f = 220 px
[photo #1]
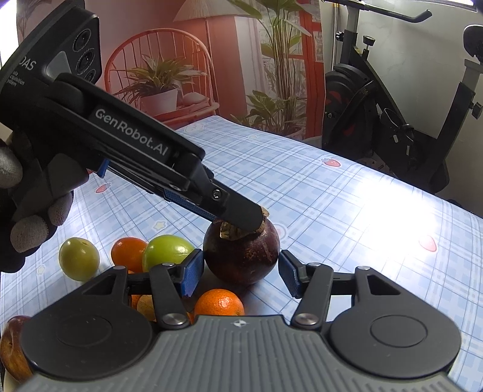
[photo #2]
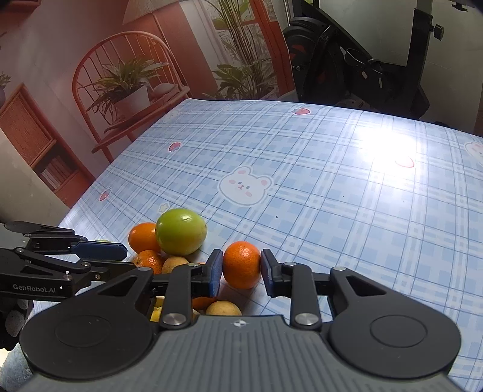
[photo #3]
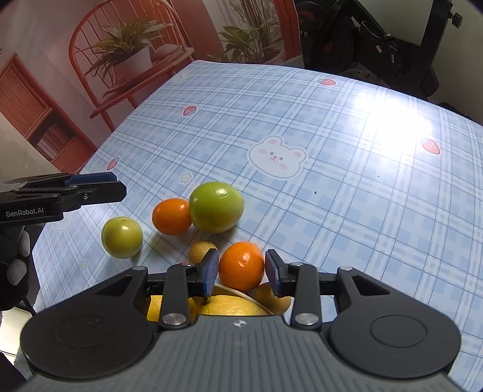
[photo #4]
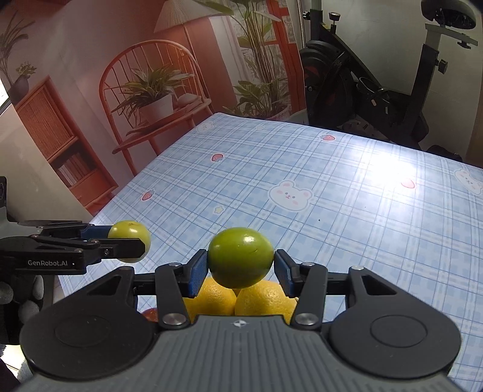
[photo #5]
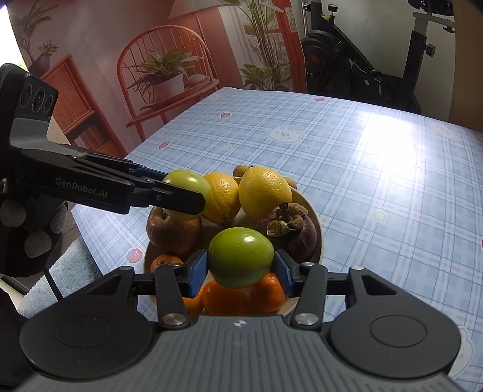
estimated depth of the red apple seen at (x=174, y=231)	232 millimeters
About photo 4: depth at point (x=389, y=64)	839 millimeters
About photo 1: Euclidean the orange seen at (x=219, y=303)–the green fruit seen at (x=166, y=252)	57 millimeters
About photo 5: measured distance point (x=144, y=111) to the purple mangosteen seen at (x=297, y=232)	969 millimeters
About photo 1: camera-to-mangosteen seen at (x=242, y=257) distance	133 millimeters
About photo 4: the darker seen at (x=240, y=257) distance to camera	132 millimeters
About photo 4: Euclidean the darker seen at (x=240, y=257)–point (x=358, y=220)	204 millimeters
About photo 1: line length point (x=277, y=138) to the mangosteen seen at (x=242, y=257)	325 millimeters
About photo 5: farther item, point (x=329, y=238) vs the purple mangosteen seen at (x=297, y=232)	Point (x=329, y=238)
